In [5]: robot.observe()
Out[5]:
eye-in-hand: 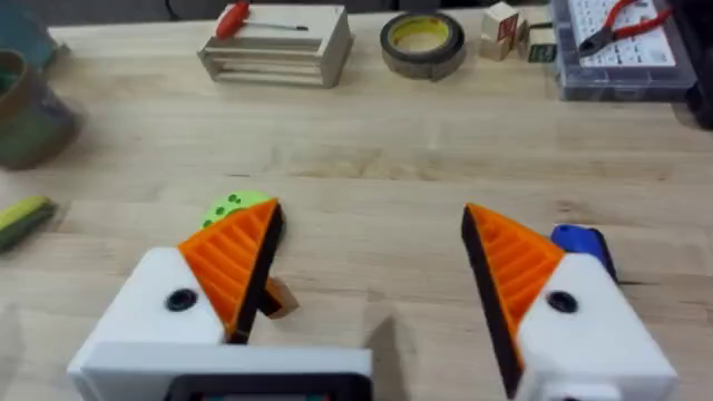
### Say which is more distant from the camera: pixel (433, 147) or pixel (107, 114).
Pixel (107, 114)

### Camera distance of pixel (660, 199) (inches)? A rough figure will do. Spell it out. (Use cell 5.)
Sixteen inches

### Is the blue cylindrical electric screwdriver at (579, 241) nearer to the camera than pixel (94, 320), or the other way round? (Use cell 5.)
The blue cylindrical electric screwdriver at (579, 241)

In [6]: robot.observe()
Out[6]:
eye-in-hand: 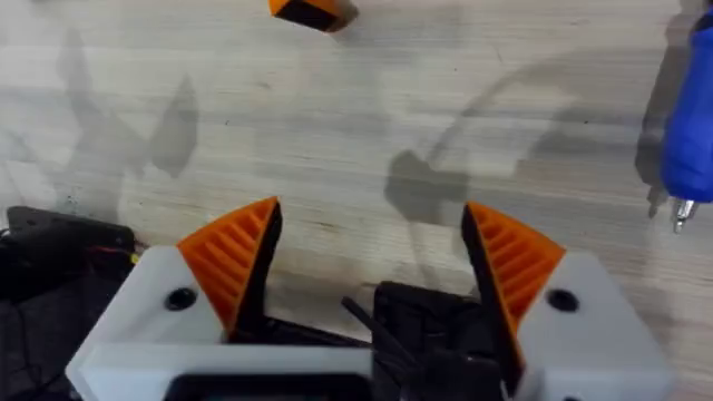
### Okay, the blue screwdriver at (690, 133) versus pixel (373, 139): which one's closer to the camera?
The blue screwdriver at (690, 133)

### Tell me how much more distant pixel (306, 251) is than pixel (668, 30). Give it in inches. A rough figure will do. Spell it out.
Five inches

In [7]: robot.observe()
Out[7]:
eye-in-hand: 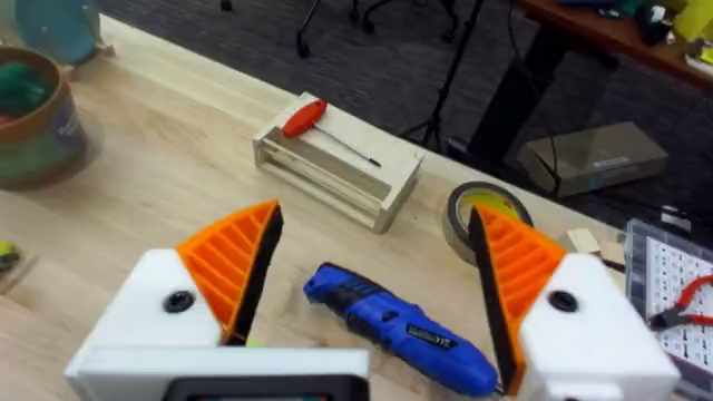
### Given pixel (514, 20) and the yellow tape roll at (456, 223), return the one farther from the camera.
Pixel (514, 20)

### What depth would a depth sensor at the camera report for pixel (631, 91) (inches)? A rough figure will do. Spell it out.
Ninety-one inches

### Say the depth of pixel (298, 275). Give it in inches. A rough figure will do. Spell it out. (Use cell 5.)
Sixteen inches

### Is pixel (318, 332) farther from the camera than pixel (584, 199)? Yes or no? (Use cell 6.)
Yes

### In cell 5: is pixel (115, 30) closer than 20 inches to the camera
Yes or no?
No

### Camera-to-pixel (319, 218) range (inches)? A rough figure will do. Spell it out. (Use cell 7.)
Nineteen inches

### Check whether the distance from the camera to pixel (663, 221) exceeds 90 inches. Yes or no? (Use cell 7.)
No

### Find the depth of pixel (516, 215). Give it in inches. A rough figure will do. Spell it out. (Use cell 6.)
Thirteen inches

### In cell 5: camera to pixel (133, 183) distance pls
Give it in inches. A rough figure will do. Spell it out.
Twenty inches

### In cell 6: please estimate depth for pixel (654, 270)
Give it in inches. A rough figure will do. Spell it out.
Twelve inches

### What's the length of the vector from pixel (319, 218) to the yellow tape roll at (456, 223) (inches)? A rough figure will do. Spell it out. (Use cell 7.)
Six inches

